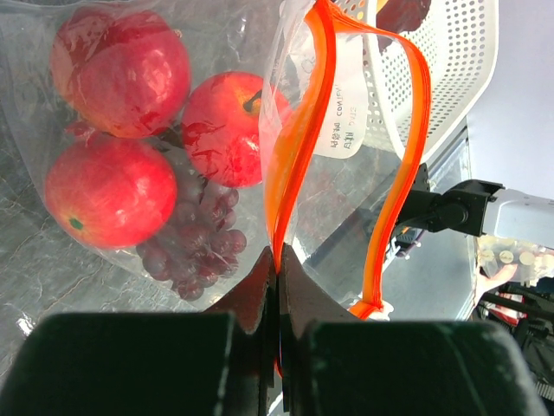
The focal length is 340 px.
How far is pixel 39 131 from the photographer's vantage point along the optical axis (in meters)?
0.238

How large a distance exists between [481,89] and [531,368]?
12.350 ft

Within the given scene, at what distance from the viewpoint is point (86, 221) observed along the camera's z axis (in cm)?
21.3

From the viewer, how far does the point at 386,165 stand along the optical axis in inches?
21.60

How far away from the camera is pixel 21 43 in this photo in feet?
0.737

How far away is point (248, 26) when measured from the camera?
0.339m

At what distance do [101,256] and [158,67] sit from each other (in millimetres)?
157

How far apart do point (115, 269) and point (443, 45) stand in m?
0.621

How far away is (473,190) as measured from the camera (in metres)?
0.478

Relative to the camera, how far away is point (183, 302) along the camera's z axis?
1.111ft

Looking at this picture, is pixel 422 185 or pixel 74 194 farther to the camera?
pixel 422 185

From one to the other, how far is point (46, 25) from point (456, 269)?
88.6 centimetres

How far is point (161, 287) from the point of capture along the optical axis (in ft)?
1.050

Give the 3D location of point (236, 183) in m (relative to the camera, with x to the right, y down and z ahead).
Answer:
(-0.034, -0.020, 0.252)

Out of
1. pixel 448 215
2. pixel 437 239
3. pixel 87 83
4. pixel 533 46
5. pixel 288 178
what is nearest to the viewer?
pixel 288 178

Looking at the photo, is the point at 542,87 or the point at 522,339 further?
the point at 522,339

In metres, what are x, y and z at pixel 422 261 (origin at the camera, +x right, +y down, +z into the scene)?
(0.289, 0.106, 0.694)

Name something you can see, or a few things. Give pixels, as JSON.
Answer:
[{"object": "white slider", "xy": [385, 308]}]
